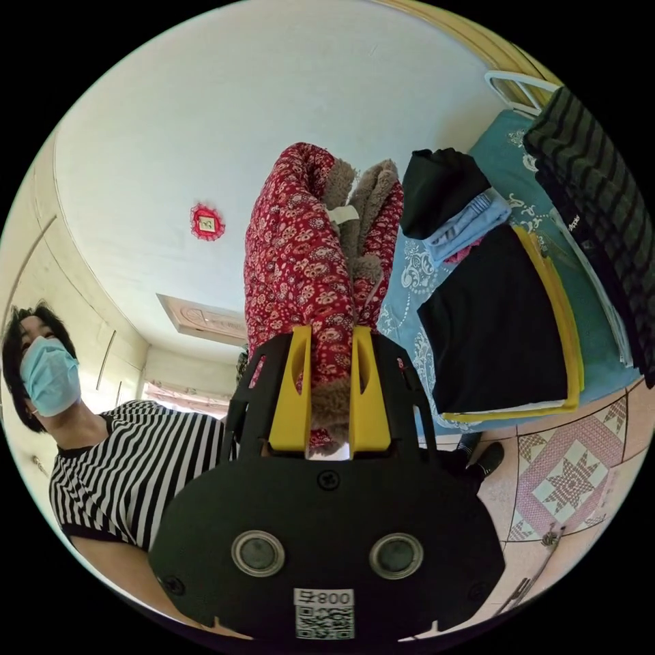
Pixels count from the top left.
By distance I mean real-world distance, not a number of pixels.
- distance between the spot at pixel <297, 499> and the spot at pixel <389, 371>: 6.4 cm
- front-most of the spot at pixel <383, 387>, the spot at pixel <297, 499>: the spot at pixel <297, 499>
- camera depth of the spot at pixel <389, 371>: 8.5 cm
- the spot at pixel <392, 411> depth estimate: 6.9 cm
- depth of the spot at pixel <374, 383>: 8.0 cm
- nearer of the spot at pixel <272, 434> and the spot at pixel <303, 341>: the spot at pixel <272, 434>
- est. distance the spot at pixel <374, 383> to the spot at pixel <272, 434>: 4.6 cm
